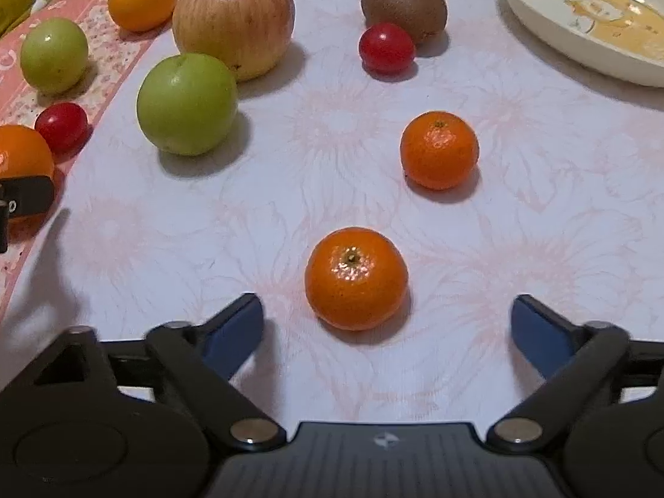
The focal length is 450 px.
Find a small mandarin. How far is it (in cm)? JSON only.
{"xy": [357, 278], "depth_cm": 15.0}
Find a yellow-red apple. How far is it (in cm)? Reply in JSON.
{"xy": [234, 25], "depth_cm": 21.8}
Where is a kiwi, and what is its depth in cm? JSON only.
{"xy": [404, 4], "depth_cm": 26.3}
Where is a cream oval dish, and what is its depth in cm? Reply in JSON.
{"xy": [614, 16], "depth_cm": 32.7}
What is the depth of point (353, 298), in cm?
15.0
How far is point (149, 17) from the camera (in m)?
0.288
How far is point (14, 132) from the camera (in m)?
0.175
